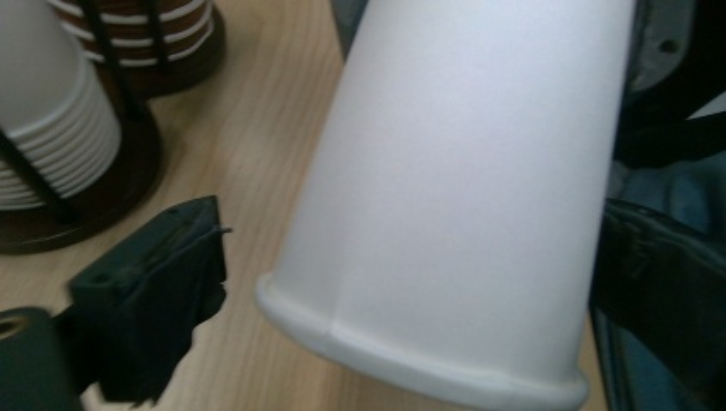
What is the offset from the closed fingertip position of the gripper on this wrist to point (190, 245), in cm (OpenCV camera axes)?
(-4.3, 0.6, -4.0)

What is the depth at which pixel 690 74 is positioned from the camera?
0.32 meters

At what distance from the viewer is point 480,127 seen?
0.06m

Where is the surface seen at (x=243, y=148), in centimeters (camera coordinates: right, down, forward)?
(-7.1, -3.4, 22.1)

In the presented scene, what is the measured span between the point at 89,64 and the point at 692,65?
43.2cm

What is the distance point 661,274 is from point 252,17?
296mm

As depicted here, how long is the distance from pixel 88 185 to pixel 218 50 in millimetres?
120

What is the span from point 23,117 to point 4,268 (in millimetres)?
74

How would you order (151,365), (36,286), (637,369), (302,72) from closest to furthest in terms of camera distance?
(151,365) → (36,286) → (637,369) → (302,72)

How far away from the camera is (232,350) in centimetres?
16.7

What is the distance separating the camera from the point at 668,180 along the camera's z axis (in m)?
0.25

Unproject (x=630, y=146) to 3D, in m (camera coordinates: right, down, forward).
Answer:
(0.245, -0.054, 0.338)

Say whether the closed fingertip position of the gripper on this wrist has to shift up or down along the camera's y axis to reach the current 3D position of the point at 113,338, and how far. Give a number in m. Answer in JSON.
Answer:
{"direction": "down", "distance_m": 0.019}

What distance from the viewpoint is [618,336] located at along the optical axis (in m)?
0.20

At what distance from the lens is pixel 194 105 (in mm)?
227

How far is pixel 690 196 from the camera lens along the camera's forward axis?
229 millimetres

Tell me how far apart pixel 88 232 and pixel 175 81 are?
10.2 centimetres

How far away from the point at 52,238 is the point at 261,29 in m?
0.19

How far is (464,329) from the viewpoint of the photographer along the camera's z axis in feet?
0.17

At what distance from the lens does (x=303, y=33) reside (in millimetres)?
284

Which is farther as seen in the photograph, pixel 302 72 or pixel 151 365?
pixel 302 72

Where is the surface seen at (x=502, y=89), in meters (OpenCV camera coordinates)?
(0.022, -0.018, 0.059)

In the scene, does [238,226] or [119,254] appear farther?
[238,226]

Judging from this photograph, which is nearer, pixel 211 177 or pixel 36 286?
pixel 36 286

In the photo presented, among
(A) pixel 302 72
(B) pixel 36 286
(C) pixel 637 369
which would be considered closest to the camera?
(B) pixel 36 286

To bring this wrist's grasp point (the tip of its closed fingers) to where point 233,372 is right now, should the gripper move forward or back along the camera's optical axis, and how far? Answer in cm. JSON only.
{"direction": "forward", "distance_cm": 5.2}

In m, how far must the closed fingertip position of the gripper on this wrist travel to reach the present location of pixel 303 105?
0.16
